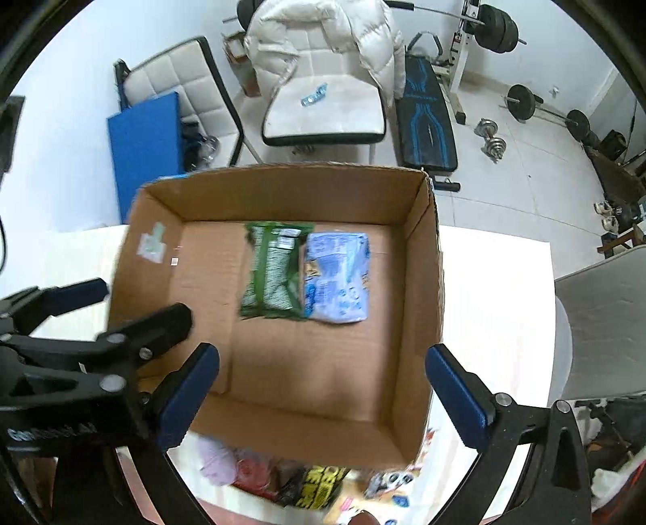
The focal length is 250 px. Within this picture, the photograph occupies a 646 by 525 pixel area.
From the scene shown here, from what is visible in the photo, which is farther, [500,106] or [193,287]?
[500,106]

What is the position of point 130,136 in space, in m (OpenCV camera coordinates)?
(-0.632, -0.449, 0.547)

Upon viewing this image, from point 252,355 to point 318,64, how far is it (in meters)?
1.016

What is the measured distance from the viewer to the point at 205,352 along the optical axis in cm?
9.5

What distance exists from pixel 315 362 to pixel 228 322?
0.116 m

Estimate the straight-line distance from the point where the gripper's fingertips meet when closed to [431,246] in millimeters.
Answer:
122

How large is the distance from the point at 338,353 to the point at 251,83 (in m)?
1.724

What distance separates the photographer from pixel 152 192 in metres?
0.247

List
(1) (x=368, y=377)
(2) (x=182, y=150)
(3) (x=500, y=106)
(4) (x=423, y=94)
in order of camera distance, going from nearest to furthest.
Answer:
(1) (x=368, y=377)
(2) (x=182, y=150)
(4) (x=423, y=94)
(3) (x=500, y=106)

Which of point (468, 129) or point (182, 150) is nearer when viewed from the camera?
point (182, 150)

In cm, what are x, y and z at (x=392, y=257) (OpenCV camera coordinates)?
(8.0, -1.8, 28.0)

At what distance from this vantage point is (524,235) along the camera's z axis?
0.923 m

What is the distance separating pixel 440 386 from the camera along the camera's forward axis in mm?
91

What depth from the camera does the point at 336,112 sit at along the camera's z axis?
717 millimetres

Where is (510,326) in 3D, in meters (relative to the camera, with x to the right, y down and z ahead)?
(0.245, 0.070, 0.253)

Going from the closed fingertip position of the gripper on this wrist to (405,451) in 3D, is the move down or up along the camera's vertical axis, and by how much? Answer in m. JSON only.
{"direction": "down", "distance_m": 0.111}

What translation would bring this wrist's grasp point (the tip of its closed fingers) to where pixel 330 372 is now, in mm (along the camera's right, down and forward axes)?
(8, 74, 133)

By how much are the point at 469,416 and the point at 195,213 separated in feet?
1.145

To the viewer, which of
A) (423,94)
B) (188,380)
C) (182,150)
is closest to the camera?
(188,380)

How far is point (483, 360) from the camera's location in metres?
0.249

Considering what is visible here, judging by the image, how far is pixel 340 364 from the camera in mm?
263

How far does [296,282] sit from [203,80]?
737 millimetres

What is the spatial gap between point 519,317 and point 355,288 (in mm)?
235

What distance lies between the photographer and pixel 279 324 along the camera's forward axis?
281mm

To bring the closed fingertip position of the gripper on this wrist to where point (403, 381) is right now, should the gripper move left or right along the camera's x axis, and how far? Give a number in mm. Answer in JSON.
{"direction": "right", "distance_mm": 80}

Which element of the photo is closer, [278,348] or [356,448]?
[356,448]

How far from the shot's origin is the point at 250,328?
28.4 centimetres
